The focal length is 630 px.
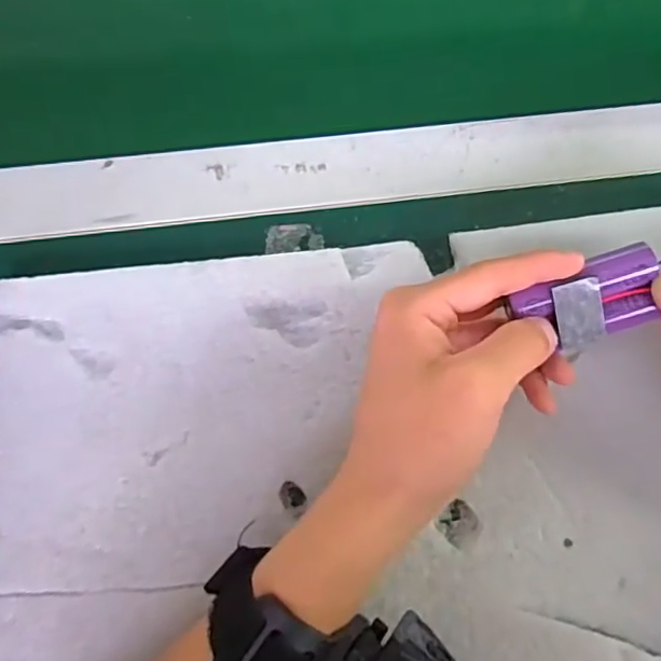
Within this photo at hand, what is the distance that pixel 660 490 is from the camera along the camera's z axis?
0.954ft

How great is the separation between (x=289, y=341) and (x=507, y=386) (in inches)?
4.86

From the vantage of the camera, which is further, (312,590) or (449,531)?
(449,531)

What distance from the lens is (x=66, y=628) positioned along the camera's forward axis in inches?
12.01

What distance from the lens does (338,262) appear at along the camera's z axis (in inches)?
12.50

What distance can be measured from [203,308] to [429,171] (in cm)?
13.7

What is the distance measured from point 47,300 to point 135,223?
0.182 ft

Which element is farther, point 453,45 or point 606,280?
point 453,45

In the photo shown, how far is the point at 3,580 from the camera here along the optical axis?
0.317 m

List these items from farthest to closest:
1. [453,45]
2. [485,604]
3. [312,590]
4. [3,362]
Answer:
[453,45] → [3,362] → [485,604] → [312,590]

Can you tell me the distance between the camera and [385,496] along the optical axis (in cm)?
23.5

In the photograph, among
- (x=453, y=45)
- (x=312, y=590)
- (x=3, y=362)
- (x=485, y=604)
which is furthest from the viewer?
(x=453, y=45)

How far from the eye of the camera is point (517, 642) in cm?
27.9

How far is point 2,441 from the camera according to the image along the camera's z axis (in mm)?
324

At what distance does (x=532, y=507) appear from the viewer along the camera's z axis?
296 millimetres

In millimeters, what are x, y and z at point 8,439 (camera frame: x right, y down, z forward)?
(-145, 45, 324)

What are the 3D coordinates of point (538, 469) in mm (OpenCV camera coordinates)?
(100, 63, 297)

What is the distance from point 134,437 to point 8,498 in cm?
6.1

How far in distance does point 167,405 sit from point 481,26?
35.5 cm

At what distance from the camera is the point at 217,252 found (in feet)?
1.108

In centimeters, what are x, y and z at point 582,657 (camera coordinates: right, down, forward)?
(10.5, 13.0, 26.7)

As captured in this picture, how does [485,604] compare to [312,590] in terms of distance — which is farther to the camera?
[485,604]

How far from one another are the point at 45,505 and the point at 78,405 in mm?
44
